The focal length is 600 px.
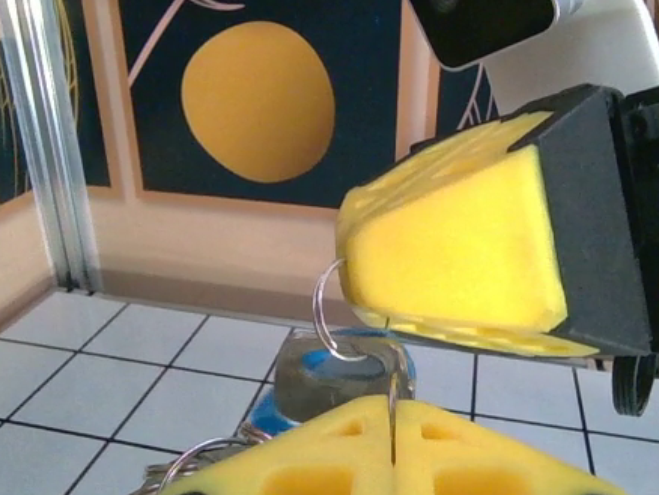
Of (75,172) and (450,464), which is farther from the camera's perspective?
(75,172)

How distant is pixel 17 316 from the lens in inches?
27.55

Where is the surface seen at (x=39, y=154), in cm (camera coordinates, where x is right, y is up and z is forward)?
(-33.8, 11.0, 72.0)

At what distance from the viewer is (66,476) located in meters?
0.49

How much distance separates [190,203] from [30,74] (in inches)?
8.80

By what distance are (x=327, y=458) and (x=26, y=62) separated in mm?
723

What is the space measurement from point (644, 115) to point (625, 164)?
18mm

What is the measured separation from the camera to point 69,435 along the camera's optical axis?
0.53 meters

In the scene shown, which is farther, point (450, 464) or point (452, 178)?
point (452, 178)

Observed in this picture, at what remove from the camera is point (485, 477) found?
7.2 cm

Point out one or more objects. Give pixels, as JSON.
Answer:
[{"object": "blue-headed key", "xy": [309, 394]}]

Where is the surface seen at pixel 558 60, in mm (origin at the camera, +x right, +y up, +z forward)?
(69, 56, 171)

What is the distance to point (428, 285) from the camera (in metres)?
0.11

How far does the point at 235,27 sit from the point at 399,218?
0.58 metres

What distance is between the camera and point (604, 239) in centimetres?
11.8

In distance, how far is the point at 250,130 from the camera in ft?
2.21

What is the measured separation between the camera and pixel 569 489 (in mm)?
65

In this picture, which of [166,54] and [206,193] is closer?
[166,54]
